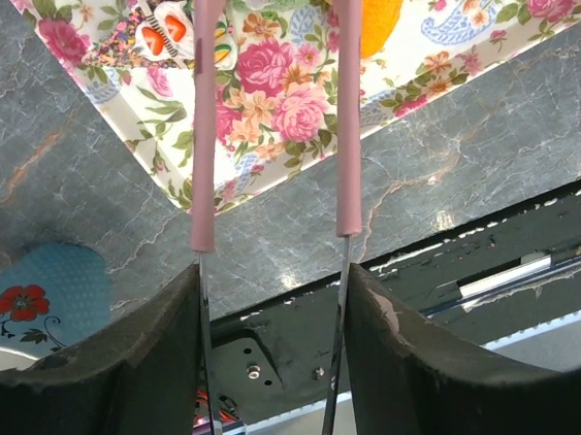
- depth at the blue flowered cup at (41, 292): 226 millimetres
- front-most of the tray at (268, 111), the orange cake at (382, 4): The orange cake
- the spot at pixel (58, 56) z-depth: 212 millimetres
